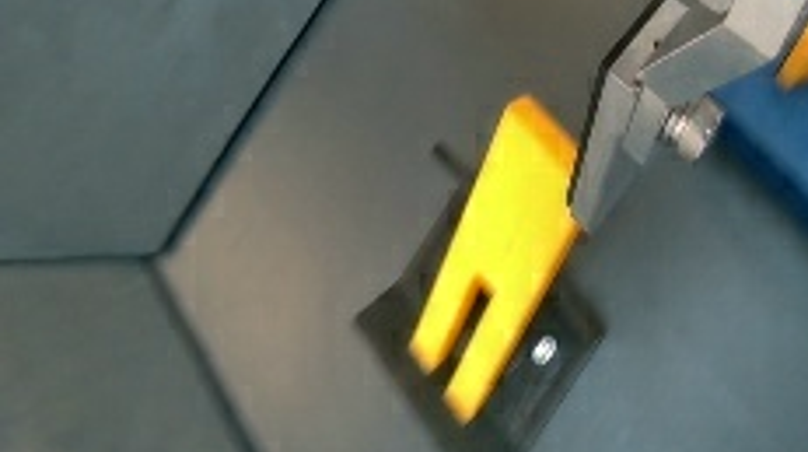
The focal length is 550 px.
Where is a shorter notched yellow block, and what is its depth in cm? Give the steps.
Location: (515, 233)
Edges: (447, 404), (559, 128)
Span in pixels = sqrt((559 - 447)^2 + (404 - 128)^2) = 298 px
Physical span: about 15.8 cm
Depth = focal length * physical span / span in pixels = 550 * 15.8 / 298 = 29.2 cm
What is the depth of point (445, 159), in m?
0.319
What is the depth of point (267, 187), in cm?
43.6
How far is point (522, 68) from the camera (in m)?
0.384
